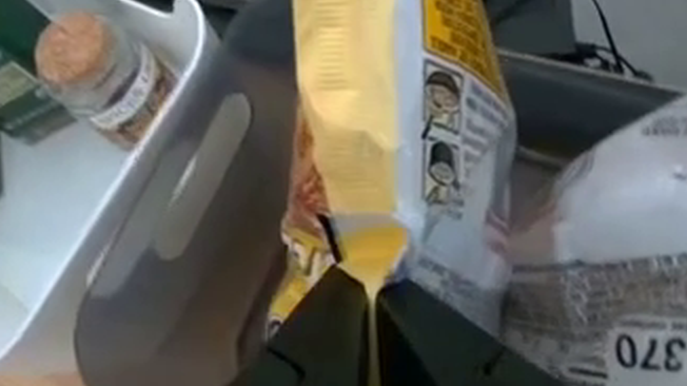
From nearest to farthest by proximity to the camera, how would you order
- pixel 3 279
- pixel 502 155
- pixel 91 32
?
pixel 502 155
pixel 91 32
pixel 3 279

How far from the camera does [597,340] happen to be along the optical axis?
0.124m

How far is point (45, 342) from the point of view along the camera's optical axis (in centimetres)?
19.9

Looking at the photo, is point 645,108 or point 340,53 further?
point 645,108

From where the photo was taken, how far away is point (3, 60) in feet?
0.857

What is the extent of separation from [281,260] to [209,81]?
0.281 feet

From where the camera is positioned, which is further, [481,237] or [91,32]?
[91,32]

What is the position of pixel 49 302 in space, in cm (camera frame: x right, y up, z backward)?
(-8.5, -3.2, -19.0)

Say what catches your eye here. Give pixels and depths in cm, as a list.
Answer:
- yellow noodle bag (357, 243): 9.7 cm

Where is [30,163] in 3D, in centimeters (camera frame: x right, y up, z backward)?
(-14.9, 1.4, -31.1)

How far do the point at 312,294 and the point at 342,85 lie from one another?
0.030 m

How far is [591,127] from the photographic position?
0.675ft

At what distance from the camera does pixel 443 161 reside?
4.17 inches

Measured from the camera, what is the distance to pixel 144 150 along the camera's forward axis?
0.647ft

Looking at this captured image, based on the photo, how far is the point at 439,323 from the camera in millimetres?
83

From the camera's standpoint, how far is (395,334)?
8.3 centimetres

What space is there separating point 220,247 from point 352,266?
14.6 cm
